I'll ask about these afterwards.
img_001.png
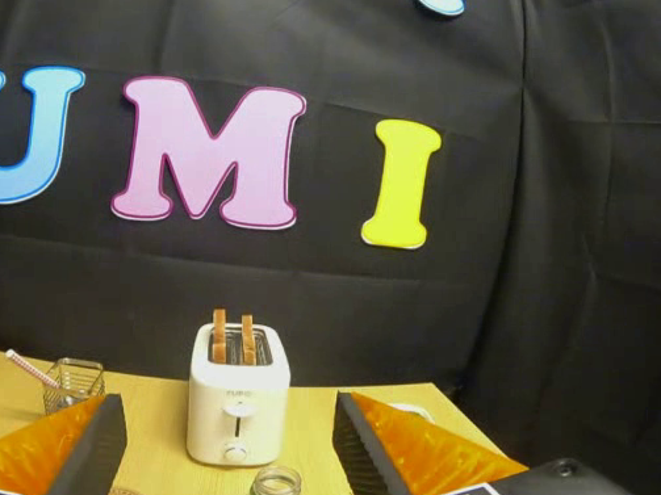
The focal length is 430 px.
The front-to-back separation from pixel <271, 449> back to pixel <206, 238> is 25.1cm.
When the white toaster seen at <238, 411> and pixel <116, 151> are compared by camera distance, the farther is pixel <116, 151>.
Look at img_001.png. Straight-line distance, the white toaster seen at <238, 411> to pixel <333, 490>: 18.4cm.
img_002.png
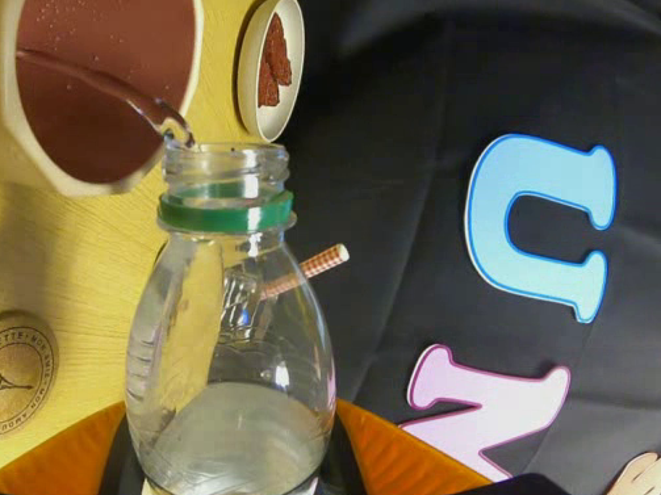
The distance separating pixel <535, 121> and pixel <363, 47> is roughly 36.3cm.
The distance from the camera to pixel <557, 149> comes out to 68.0cm.
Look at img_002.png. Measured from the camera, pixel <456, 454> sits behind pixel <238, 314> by 48.7cm.
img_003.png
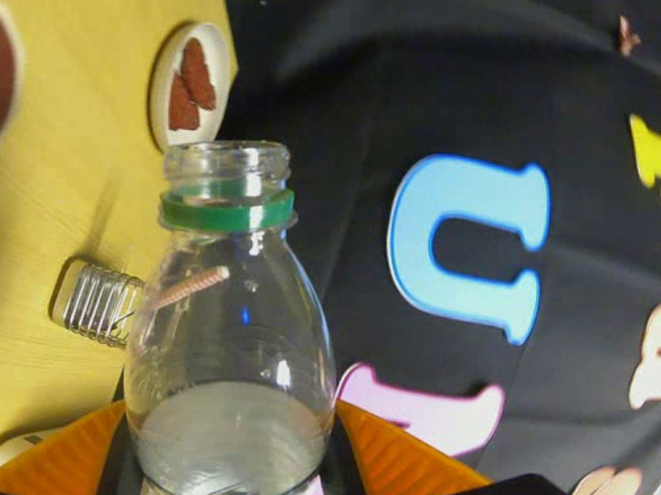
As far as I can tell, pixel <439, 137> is 74.8cm from the camera.
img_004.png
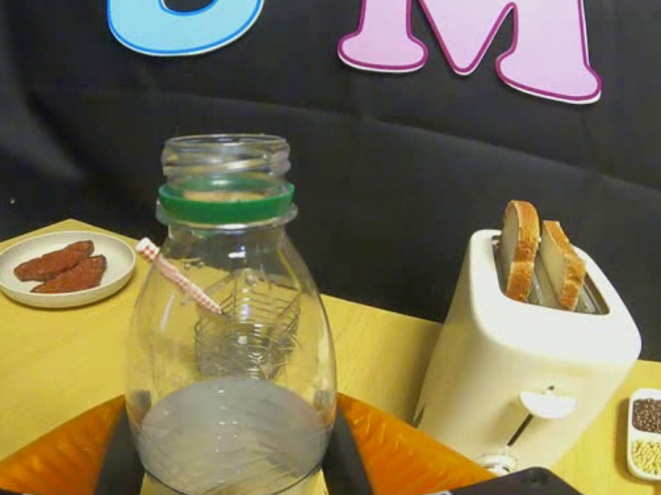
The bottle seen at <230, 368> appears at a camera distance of 9.6cm.
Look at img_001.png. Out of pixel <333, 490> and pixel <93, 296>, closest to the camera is pixel <333, 490>.
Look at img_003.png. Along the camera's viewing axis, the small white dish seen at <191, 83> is 54.7cm out.
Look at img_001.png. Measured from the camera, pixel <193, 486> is 44.1cm away.
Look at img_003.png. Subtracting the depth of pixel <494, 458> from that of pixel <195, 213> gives -50.1cm.
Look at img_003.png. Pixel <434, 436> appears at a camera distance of 59.2cm.
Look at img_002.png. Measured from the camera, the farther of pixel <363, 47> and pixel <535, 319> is pixel <363, 47>.
